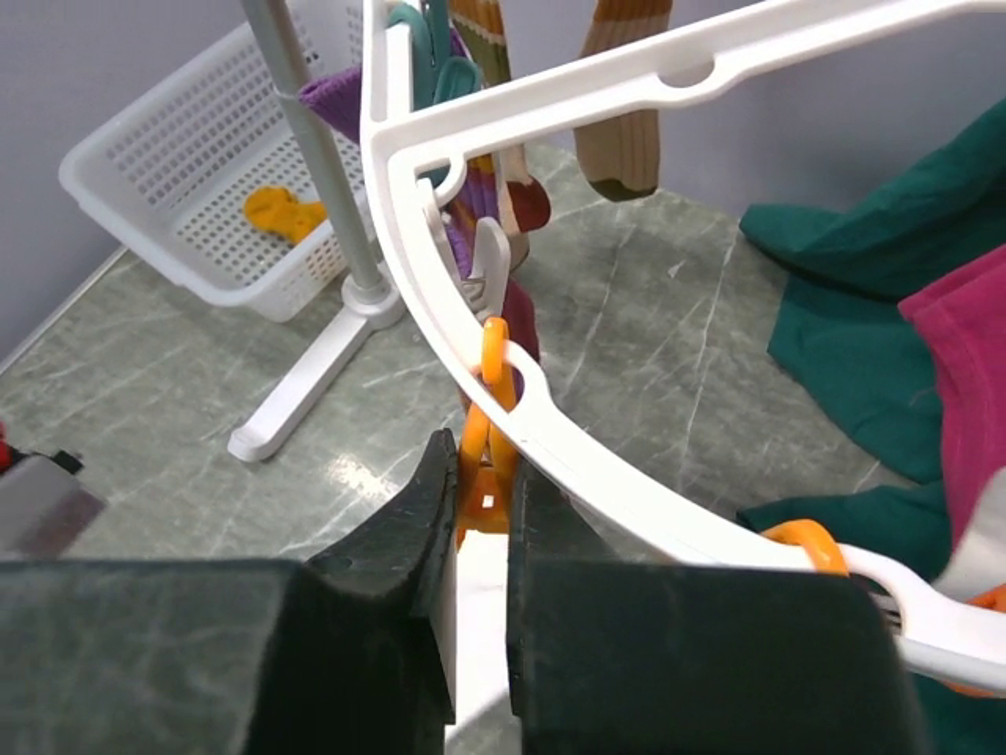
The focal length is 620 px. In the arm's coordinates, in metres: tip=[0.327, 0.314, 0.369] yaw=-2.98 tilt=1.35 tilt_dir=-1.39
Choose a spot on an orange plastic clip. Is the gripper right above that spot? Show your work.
Orange plastic clip: pixel (480, 447)
Spot straight below the gripper: (492, 450)
Offset right in the image ≈ 0.001 m
Offset up in the image ≈ -0.008 m
Image right, in the arm's axes = (cos(yaw), sin(yaw)) = (cos(-2.98), sin(-2.98)) = (-0.987, -0.161)
Image up, in the arm's axes = (-sin(yaw), cos(yaw)) = (0.161, -0.987)
Move = offset right · image right + offset up · image up = 0.001 · (-0.987, -0.161) + (-0.008) · (0.161, -0.987) = (-0.002, 0.008) m
Target = tip + move = (0.327, 0.314) + (-0.002, 0.008) = (0.325, 0.322) m
Length of the move = √((-0.002)² + 0.008²) = 0.008 m
Lined up (within 0.02 m)? 0.008 < 0.02, so yes
